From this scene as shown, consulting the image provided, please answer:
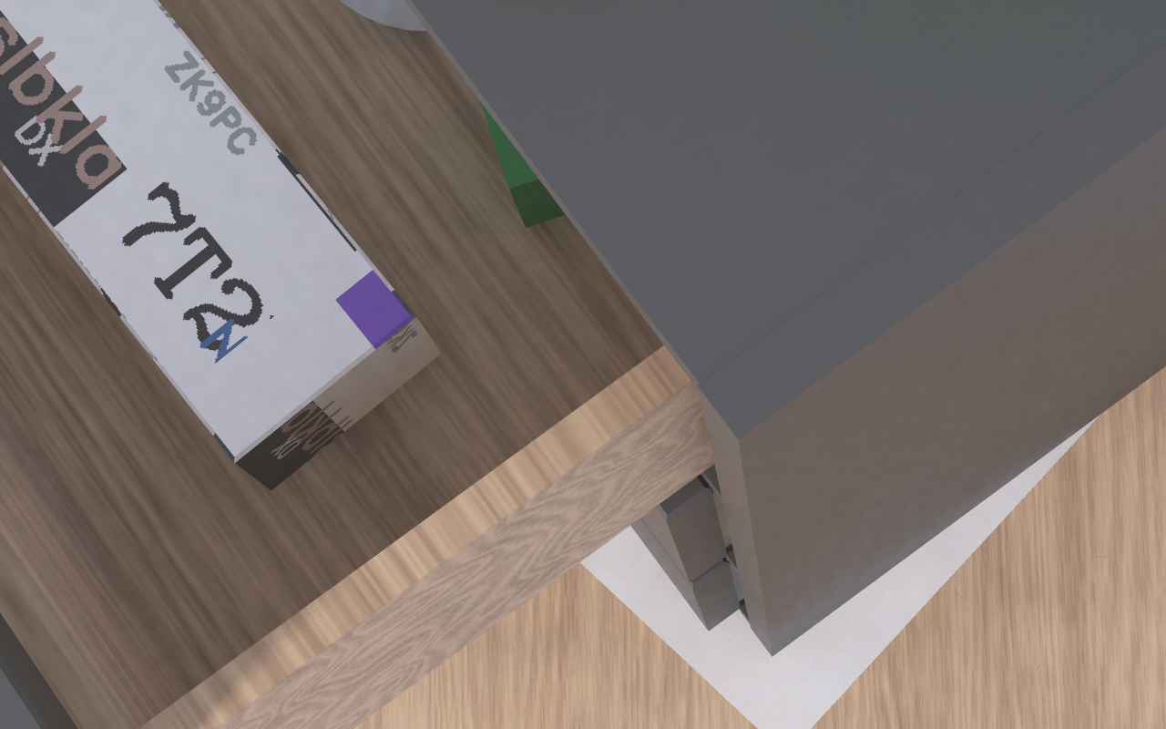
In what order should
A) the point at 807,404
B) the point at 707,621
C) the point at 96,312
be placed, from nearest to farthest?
the point at 807,404
the point at 96,312
the point at 707,621

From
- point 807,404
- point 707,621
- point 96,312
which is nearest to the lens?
point 807,404

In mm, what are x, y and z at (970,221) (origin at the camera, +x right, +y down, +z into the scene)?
(63, -23, 439)

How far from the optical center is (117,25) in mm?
555

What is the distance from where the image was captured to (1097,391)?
0.767 m

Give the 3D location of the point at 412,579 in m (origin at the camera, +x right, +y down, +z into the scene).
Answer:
(-0.030, 0.038, 0.472)

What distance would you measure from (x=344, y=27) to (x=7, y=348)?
10.1cm

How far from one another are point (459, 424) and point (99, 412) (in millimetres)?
78

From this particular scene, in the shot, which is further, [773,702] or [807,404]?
[773,702]

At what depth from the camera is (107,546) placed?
574mm

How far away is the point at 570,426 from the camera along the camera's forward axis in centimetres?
47.5

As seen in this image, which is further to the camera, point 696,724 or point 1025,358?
point 696,724

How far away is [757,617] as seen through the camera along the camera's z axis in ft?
2.482

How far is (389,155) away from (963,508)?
29.5 centimetres

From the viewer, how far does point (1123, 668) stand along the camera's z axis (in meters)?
0.827

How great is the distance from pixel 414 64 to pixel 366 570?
15.4 centimetres

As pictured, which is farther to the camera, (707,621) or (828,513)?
(707,621)

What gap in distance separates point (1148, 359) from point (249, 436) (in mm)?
339

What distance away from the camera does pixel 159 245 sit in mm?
545

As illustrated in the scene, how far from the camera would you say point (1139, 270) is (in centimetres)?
58.4

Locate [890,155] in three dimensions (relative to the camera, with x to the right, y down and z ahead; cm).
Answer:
(5.0, -3.4, 44.3)

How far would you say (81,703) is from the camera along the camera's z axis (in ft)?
1.550

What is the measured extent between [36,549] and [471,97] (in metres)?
0.148
